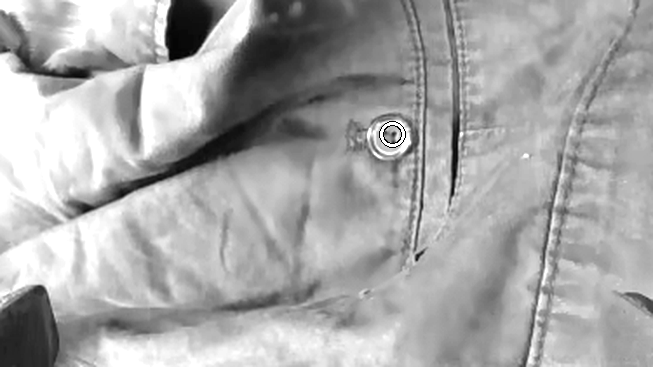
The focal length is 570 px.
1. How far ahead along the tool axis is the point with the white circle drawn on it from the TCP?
around 108 mm
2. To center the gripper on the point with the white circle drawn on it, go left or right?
right
